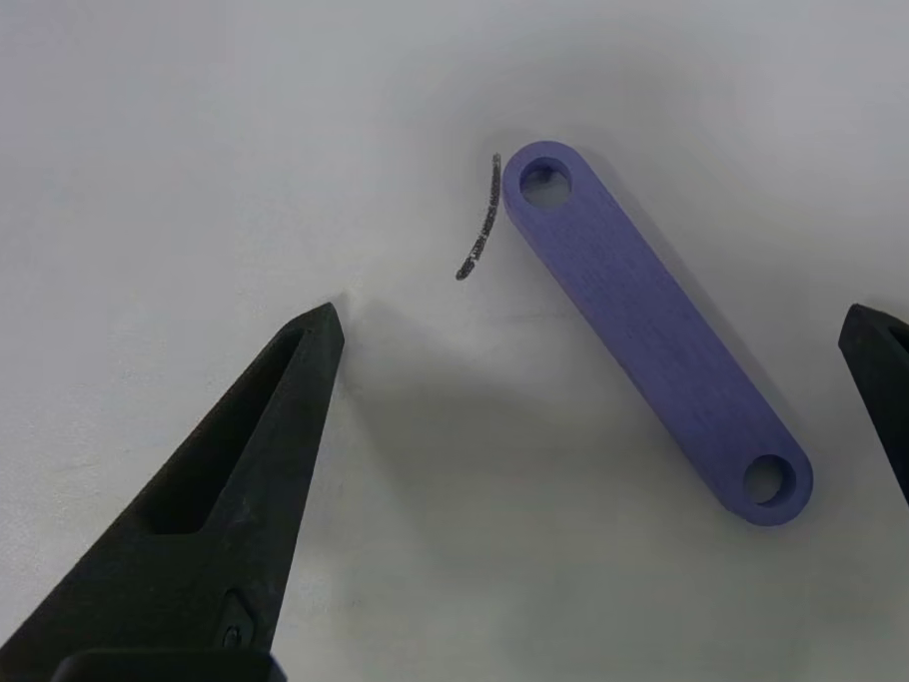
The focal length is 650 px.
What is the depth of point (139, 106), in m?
0.134
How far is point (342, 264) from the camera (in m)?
0.133
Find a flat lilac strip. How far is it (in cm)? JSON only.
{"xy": [653, 330], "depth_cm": 12.2}
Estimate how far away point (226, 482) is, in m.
0.085
